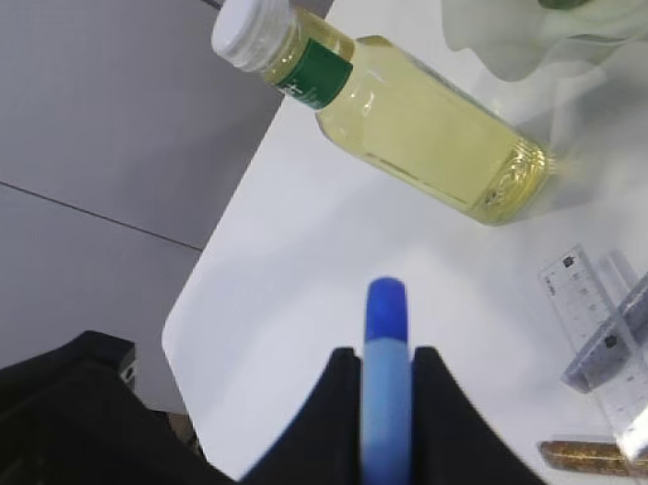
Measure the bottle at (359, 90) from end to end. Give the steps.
Real span ≈ 21.0 cm
Opposite edges: (225, 3), (528, 201)
Apparent span = √((528 − 225)² + (201 − 3)²) = 362 px
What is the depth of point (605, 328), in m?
0.31
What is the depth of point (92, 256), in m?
1.05
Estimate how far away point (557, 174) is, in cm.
38.1
